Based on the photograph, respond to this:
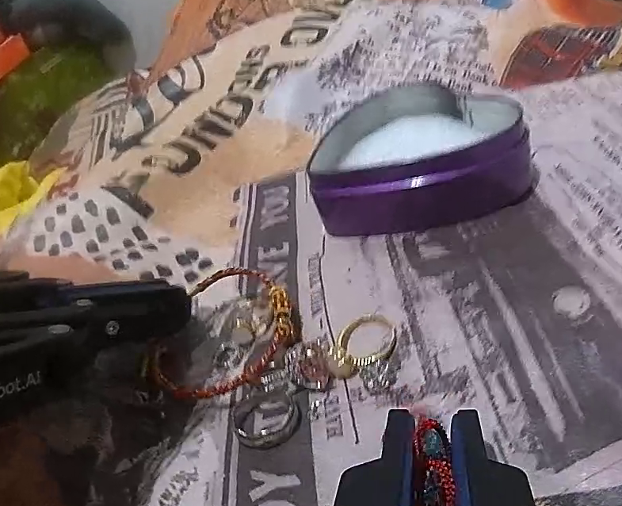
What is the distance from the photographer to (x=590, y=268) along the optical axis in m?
0.153

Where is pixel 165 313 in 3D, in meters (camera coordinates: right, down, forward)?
(-0.056, 0.021, 0.180)

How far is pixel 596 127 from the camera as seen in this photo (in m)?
0.222

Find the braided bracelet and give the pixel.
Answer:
(249, 330)

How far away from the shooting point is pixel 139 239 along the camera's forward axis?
0.864 ft

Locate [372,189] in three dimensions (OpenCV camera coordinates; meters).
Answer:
(0.025, -0.027, 0.202)

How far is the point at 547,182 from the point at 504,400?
12.0cm

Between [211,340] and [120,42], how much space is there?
5.961 ft

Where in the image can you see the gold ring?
[366, 342]

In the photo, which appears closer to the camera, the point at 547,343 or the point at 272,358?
the point at 547,343

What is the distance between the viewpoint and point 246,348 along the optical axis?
0.604 feet

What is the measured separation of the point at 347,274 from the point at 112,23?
5.811ft

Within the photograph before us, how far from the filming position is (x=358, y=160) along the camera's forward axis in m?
0.235

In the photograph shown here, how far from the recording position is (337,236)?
22.6 cm

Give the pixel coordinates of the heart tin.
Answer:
[424,171]

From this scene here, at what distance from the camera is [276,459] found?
136 millimetres

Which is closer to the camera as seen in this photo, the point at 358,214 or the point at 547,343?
the point at 547,343

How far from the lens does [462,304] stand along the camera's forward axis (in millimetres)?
161

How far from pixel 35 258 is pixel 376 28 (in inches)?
11.10

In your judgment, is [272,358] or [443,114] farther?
[443,114]
